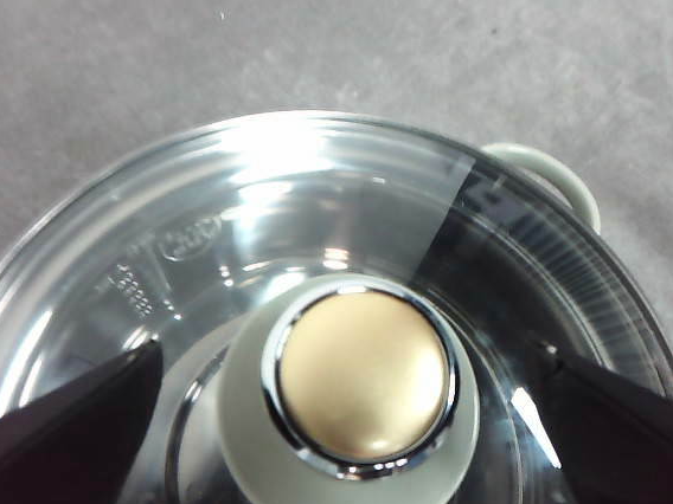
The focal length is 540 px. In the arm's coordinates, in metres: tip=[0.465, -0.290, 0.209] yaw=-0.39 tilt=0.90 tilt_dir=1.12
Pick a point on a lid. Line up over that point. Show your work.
Lid: pixel (178, 250)
Spot straight below the gripper: (343, 354)
Error right in the picture ≈ -0.060 m
Error up in the picture ≈ 0.063 m
Picture right, in the arm's axes = (cos(yaw), sin(yaw)) = (cos(-0.39), sin(-0.39)) = (0.925, -0.380)
Picture up, in the arm's axes = (-sin(yaw), cos(yaw)) = (0.380, 0.925)
Move = error right × picture right + error up × picture up = -0.060 × (0.925, -0.380) + 0.063 × (0.380, 0.925) = (-0.032, 0.081) m
Goal = tip + move = (0.465, -0.290) + (-0.032, 0.081) = (0.433, -0.209) m
Length of the move = √((-0.032)² + 0.081²) = 0.087 m
Lined up already (within 0.02 m)? 0.087 ≥ 0.02, so no
